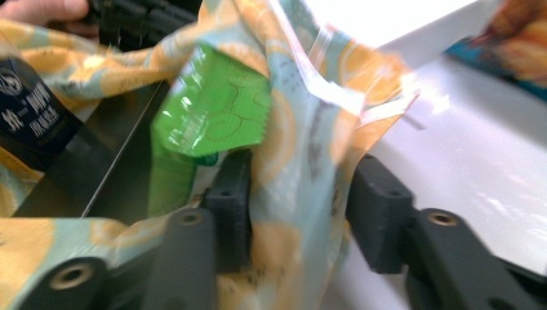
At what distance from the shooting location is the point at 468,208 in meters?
0.147

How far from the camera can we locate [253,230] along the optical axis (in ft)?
0.279

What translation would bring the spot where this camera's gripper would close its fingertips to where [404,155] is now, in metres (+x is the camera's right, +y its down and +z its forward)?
(0.074, -0.006, 0.065)

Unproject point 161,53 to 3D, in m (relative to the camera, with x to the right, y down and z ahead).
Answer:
(-0.066, -0.060, 0.165)

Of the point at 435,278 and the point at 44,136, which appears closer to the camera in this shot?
the point at 435,278

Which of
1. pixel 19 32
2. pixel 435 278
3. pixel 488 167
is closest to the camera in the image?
pixel 435 278

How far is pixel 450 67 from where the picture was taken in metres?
0.218

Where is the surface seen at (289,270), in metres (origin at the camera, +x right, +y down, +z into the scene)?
(0.005, 0.032, 0.078)

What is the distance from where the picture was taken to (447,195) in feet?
0.504

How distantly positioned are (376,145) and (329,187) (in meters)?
0.122

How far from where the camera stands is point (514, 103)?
0.181 m

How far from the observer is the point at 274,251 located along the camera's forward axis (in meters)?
0.081

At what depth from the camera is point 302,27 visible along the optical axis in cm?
12.0

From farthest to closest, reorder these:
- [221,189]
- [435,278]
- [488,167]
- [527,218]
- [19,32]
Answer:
[19,32]
[488,167]
[527,218]
[221,189]
[435,278]

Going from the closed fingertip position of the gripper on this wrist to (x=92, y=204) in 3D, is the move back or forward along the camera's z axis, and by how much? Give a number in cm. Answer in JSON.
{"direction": "forward", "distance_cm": 2.6}

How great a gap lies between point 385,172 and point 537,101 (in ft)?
0.553

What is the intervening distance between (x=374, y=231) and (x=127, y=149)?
144 mm

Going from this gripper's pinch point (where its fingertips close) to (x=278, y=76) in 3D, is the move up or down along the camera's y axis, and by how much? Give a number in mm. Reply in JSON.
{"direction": "up", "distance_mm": 32}

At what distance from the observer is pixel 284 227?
0.081m

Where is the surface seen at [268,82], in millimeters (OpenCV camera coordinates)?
(-1, -25, 96)

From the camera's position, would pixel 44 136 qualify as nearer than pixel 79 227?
No

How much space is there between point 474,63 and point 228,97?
0.636 feet

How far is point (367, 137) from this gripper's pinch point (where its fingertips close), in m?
0.032

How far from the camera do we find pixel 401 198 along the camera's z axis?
0.237 feet

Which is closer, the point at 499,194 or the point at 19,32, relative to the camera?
the point at 499,194

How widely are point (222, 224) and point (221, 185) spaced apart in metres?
0.011

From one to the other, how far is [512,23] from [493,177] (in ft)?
0.275
